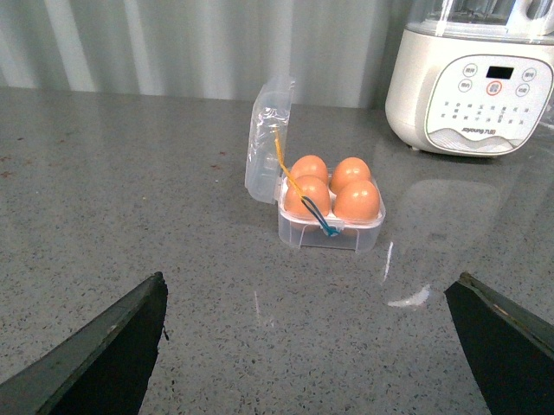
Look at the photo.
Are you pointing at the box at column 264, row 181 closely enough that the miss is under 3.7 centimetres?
no
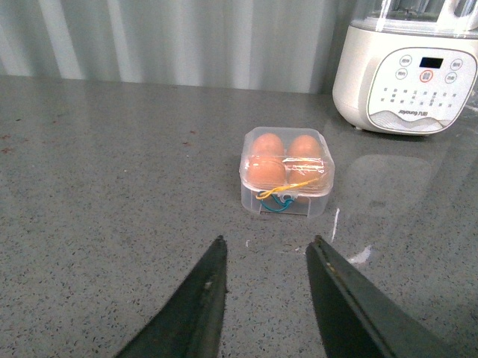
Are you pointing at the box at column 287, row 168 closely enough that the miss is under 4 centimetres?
no
